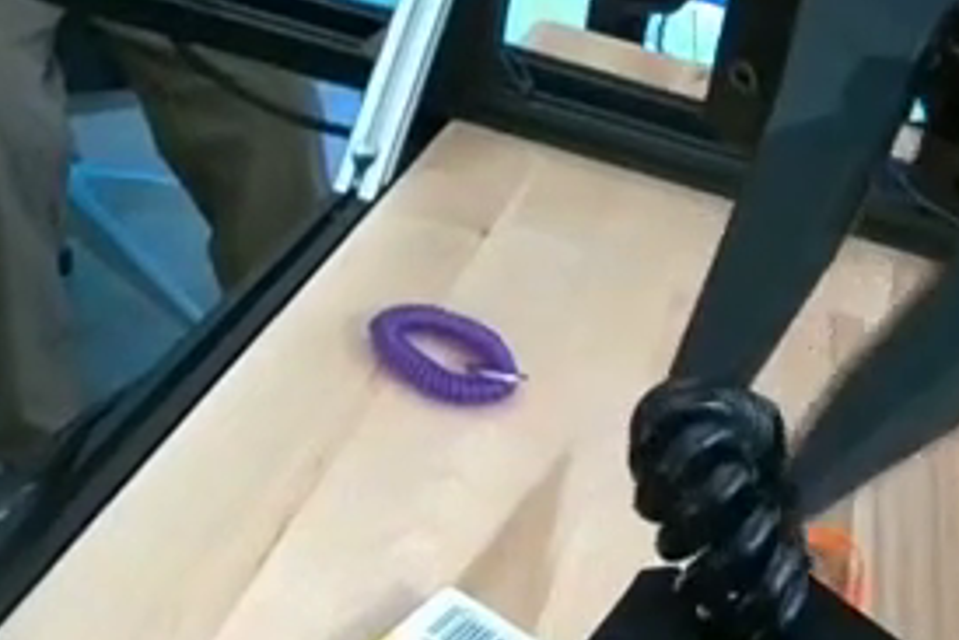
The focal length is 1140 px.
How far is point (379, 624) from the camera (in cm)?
32.4
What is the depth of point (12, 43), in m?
1.114
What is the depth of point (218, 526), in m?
0.339
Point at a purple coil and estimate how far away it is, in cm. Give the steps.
Pixel: (477, 386)
Endpoints: (372, 320), (513, 390)
Apparent size = √((513 − 372)² + (390 − 320)²) = 157 px
True size ≈ 6.1 cm
Depth = focal length × true size ÷ apparent size = 1140 × 6.1 ÷ 157 = 44.3 cm
